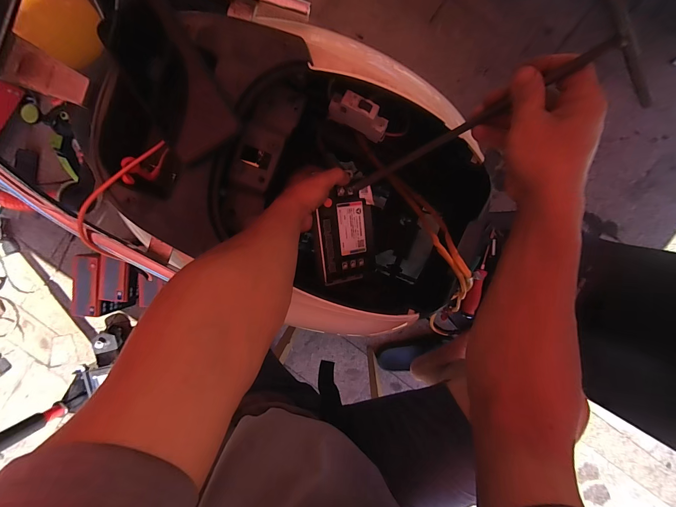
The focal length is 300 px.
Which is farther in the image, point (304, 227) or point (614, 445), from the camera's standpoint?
point (614, 445)

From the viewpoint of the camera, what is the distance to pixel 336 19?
3.074ft

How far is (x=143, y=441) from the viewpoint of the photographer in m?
0.132

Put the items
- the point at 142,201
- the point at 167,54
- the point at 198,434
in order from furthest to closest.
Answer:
the point at 167,54 → the point at 142,201 → the point at 198,434

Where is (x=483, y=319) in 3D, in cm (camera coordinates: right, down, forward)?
(14.0, 6.3, 28.8)

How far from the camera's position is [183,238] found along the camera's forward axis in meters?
0.323

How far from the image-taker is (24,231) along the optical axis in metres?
1.011

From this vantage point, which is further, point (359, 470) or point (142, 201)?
point (359, 470)

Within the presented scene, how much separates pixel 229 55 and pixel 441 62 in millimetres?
932

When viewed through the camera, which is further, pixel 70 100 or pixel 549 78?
pixel 70 100

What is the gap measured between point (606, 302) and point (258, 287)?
3.177ft

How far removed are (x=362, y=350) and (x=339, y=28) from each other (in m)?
1.048

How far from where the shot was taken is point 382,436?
43.3cm

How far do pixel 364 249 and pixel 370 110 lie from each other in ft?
0.618

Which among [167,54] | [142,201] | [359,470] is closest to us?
[142,201]

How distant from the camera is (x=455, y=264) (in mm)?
433

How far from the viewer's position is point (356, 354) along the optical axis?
40.13 inches

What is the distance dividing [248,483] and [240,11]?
448 mm

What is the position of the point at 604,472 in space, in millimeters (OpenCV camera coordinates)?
(875, 720, 987)

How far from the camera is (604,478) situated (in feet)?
3.238

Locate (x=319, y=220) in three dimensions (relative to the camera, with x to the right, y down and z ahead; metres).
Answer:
(-0.027, -0.047, 0.429)

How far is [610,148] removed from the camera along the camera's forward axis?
92.6cm

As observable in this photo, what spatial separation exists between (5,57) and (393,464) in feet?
2.109
